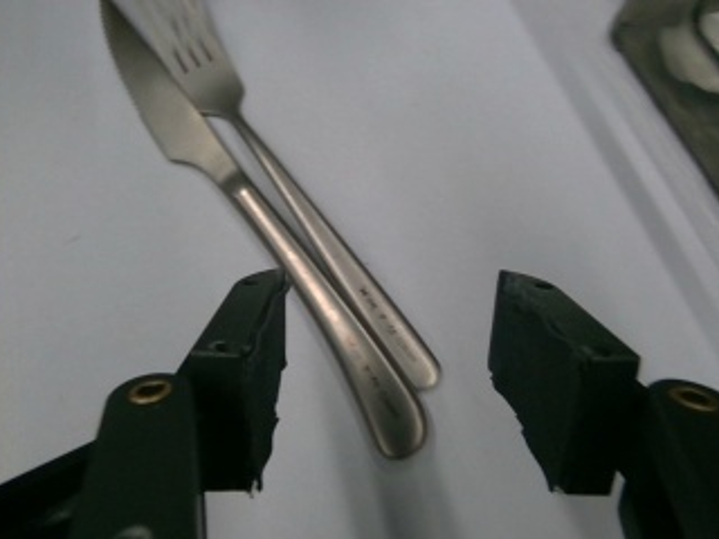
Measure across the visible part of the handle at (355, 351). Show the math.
True span ≈ 9.6 cm
Opposite edges: (271, 207), (414, 451)
Span in the image = √((414 − 271)² + (451 − 207)²) = 283 px
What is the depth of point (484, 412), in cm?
15.1
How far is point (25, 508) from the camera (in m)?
0.061
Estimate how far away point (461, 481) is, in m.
0.144
